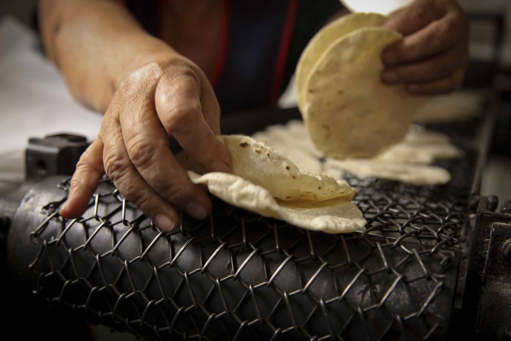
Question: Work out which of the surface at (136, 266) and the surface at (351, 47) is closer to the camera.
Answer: That would be the surface at (136, 266).

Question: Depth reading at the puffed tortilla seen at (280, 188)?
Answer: Its depth is about 32.8 centimetres.

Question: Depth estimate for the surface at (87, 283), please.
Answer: Roughly 34.6 centimetres.

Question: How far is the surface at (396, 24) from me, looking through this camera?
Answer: It's about 48.3 centimetres away.

